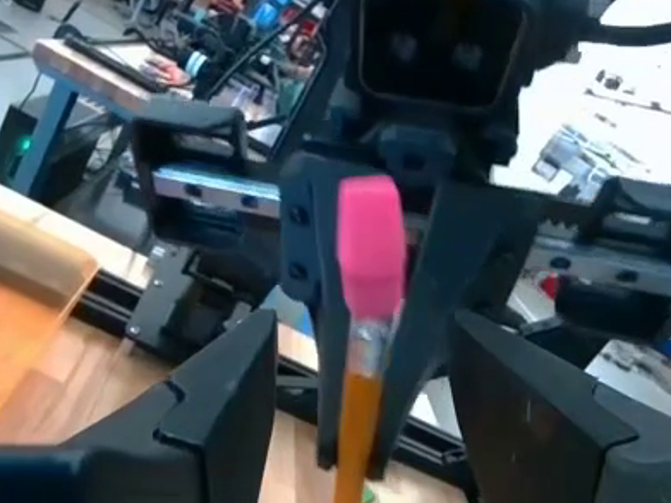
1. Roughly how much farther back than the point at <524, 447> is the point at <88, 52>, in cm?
146.8
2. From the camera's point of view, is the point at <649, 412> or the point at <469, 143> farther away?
point at <469, 143>
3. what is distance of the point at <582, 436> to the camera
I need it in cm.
6.3
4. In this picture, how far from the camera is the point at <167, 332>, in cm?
55.0
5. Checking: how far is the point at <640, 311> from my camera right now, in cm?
18.4
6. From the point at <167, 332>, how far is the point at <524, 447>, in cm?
51.4
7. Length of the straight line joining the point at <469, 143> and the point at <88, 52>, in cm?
165.0
